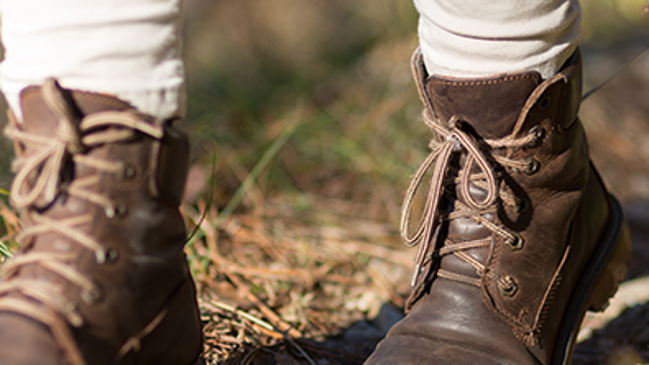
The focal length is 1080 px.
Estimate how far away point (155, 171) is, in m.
0.635
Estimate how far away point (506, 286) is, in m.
0.739
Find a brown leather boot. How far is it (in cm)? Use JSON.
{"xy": [63, 308], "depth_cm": 60.9}
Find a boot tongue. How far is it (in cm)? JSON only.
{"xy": [482, 101], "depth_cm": 72.0}
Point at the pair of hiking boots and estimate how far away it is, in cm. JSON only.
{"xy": [145, 316], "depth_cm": 64.6}
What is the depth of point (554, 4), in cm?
70.1
